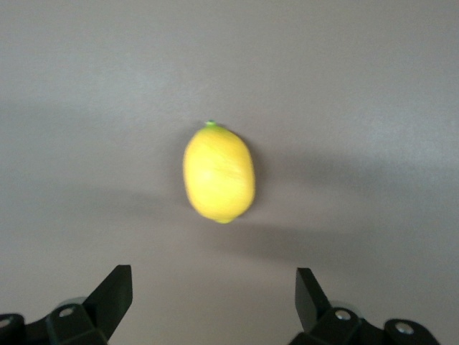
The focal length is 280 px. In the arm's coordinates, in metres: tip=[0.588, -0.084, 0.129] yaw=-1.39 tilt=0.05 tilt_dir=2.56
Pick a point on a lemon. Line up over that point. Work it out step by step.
Lemon: at (219, 176)
Where the gripper would land: (226, 218)
Gap right in the image ≈ 0.000 m
Gap up in the image ≈ 0.053 m
Image right, in the arm's axes = (cos(yaw), sin(yaw)) = (cos(-1.39), sin(-1.39)) = (0.180, -0.984)
Image up, in the arm's axes = (-sin(yaw), cos(yaw)) = (0.984, 0.180)
Move = gap right × image right + gap up × image up = 0.000 × (0.180, -0.984) + 0.053 × (0.984, 0.180) = (0.052, 0.010) m
Target = tip + move = (0.588, -0.084) + (0.052, 0.010) = (0.640, -0.074) m
Distance to move = √(0.052² + 0.010²) = 0.053 m
Lined up already (within 0.02 m)? 0.053 ≥ 0.02, so no
